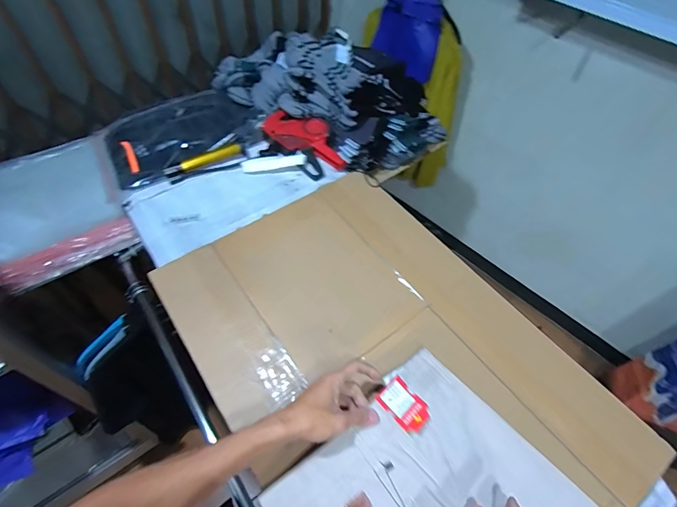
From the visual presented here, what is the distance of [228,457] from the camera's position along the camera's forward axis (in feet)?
1.481

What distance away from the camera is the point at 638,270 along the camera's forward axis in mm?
1491

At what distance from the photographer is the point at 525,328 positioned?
668mm

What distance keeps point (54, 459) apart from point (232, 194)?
104.7 centimetres

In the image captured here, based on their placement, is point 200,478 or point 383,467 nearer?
point 200,478

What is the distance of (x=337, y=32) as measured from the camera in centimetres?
113.1

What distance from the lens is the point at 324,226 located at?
0.793m

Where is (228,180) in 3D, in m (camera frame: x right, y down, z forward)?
(-0.252, -0.167, 0.875)

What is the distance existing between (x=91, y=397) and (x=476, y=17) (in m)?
1.826

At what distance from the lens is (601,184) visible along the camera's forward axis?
1.510 m

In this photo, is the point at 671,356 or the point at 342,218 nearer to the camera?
the point at 342,218

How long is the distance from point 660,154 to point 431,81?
2.758 feet

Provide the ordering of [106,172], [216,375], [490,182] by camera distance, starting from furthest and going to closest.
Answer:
[490,182], [106,172], [216,375]

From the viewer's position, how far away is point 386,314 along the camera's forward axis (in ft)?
2.252

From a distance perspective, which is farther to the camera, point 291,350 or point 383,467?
point 291,350

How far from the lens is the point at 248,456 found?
0.460 metres

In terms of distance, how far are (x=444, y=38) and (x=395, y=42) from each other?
17.8cm

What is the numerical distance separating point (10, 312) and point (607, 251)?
2.122 meters

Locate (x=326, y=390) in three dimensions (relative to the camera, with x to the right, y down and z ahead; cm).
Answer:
(-1.6, 18.2, 50.6)

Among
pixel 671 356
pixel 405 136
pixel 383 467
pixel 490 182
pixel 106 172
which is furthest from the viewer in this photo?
pixel 490 182

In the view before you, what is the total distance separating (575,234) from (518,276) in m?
0.336

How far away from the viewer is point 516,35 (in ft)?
4.689

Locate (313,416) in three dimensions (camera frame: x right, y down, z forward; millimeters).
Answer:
(-32, 208, 486)
